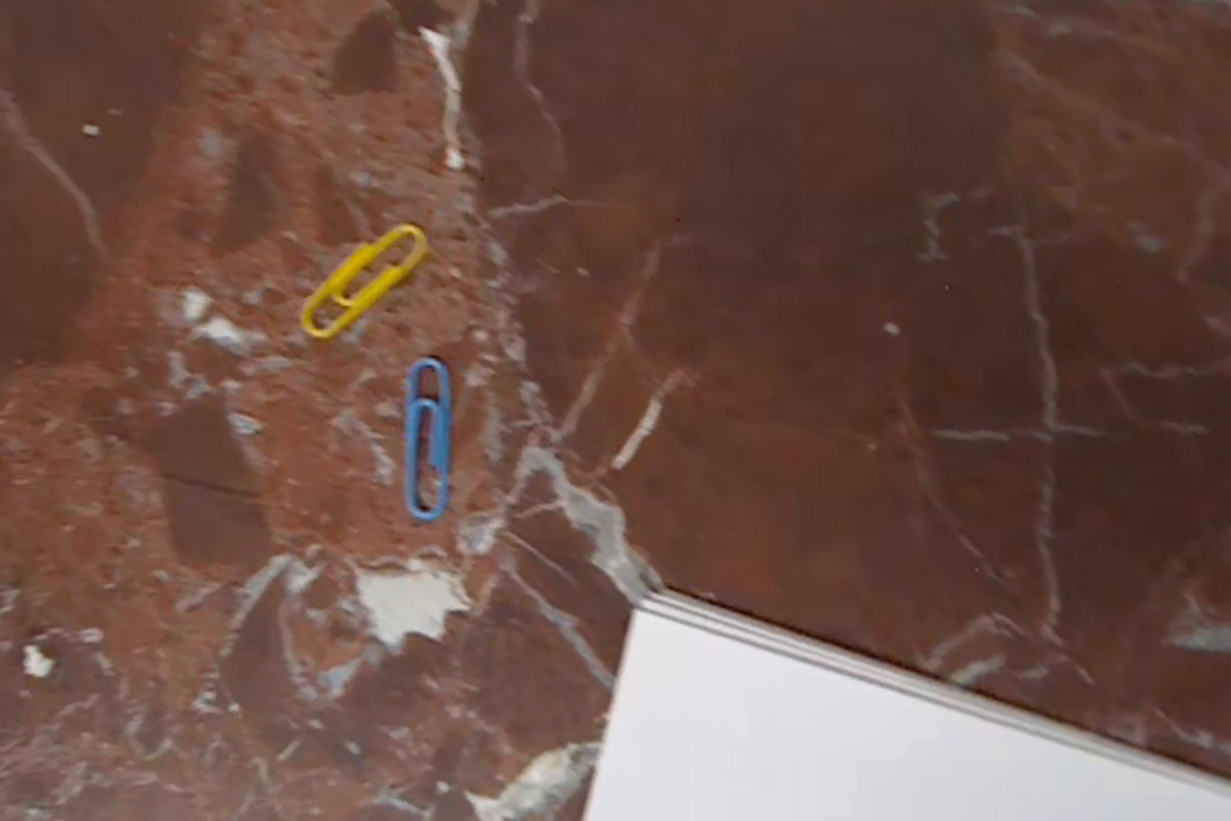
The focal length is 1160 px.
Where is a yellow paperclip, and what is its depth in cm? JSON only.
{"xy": [354, 285], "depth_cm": 22.5}
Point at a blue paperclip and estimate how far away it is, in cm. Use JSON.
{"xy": [435, 371], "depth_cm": 22.1}
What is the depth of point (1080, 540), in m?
0.197
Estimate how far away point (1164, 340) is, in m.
0.197
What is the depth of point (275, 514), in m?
0.223
